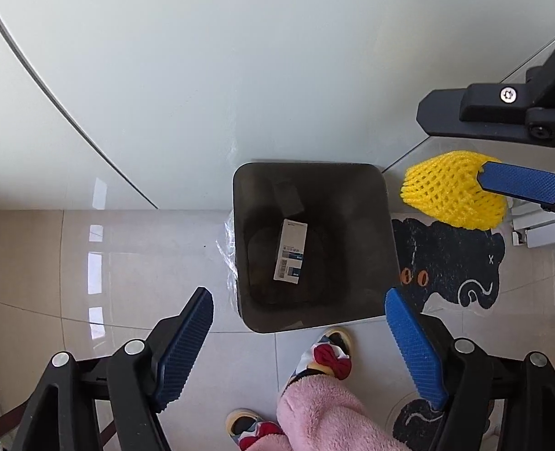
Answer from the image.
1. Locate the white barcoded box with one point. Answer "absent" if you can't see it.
(290, 255)
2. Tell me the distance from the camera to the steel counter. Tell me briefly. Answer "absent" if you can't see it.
absent
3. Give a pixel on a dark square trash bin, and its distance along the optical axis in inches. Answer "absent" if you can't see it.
(315, 243), 21.2 in
